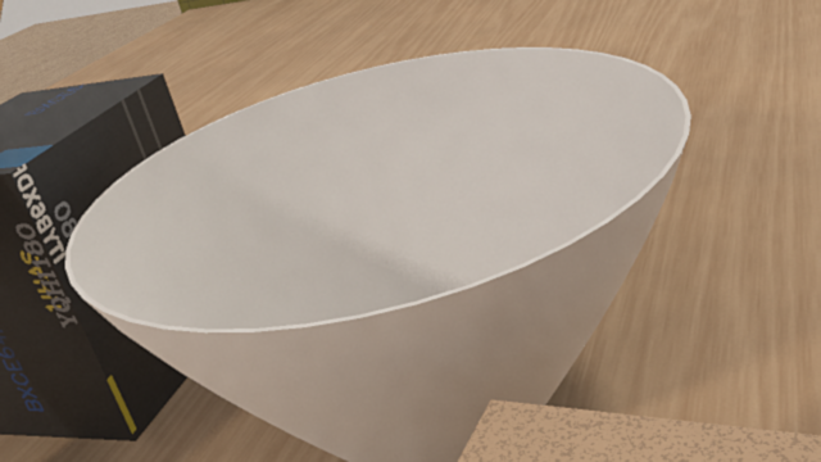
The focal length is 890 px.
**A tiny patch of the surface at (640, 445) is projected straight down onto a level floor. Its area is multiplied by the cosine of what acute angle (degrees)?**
0

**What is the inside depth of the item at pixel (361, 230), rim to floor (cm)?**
8.2

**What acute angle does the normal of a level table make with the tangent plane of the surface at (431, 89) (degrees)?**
22

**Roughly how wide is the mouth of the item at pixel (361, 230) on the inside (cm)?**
17.0

